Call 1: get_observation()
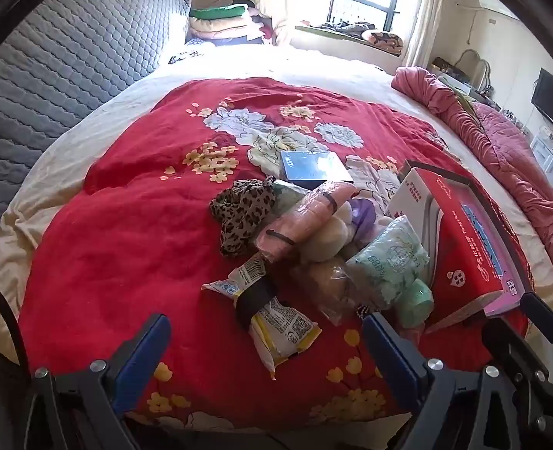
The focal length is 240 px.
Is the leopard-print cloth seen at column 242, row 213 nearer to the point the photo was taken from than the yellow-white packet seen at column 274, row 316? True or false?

False

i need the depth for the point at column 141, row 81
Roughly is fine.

Roughly 674 millimetres

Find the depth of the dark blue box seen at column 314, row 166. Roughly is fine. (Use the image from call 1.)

Roughly 261 millimetres

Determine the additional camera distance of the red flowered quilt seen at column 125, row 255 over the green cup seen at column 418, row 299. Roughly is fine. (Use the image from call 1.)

Roughly 38 millimetres

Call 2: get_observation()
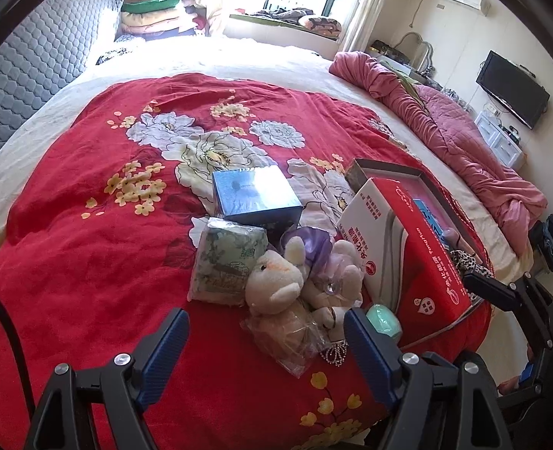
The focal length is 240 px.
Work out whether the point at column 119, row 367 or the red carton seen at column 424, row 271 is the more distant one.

The red carton seen at column 424, row 271

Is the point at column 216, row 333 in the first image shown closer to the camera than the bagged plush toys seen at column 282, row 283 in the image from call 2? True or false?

False

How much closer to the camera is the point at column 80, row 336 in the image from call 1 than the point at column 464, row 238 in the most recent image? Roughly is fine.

217 millimetres

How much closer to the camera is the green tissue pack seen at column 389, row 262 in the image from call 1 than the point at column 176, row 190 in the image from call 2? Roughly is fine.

99 millimetres

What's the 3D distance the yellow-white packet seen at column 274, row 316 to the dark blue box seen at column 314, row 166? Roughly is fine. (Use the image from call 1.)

Roughly 169 millimetres

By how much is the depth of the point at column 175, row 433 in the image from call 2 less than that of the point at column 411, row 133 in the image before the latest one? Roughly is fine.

403 millimetres

